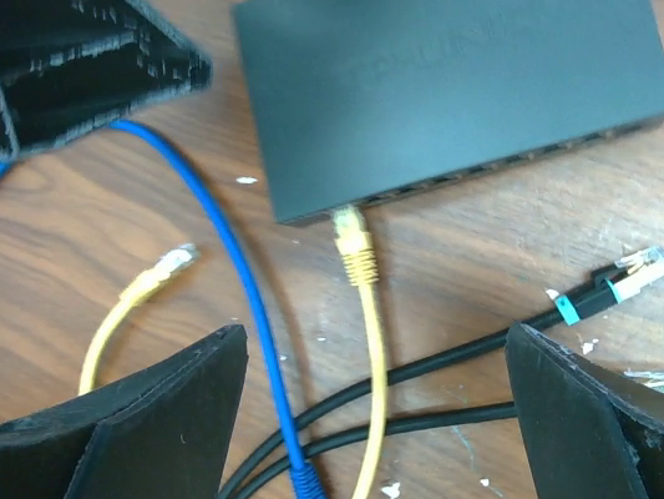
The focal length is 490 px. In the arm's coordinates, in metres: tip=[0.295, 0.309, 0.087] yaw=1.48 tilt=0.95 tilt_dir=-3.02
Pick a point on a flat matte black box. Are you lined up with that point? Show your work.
Flat matte black box: pixel (469, 69)
Going straight down, the gripper lands at: (421, 322)
Gap right in the picture ≈ 0.025 m
Gap up in the picture ≈ 0.098 m
Picture right, in the arm's axes = (cos(yaw), sin(yaw)) = (cos(1.48), sin(1.48)) = (0.091, 0.996)
Picture up, in the arm's axes = (-sin(yaw), cos(yaw)) = (-0.996, 0.091)
Move = gap right × picture right + gap up × picture up = 0.025 × (0.091, 0.996) + 0.098 × (-0.996, 0.091) = (-0.095, 0.034) m
New position = tip + move = (0.295, 0.309) + (-0.095, 0.034) = (0.200, 0.343) m
Distance to move = √((-0.095)² + 0.034²) = 0.101 m
Lined up (within 0.02 m)? 0.101 ≥ 0.02, so no
